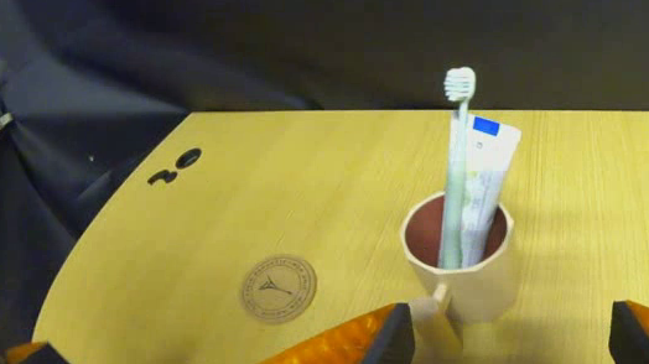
How far away does the toothbrush at pixel [457, 157] sit from the point where this was shot in cm? Return JSON.
=> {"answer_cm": 25.0}
Tell me which of the round coaster at pixel [279, 289] and point [238, 34] sits nearer to the lens. Return JSON.
=> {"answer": "round coaster at pixel [279, 289]"}
What's the z-distance of the cup at pixel [471, 279] from the camera in cm? Return JSON.
=> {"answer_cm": 23.2}
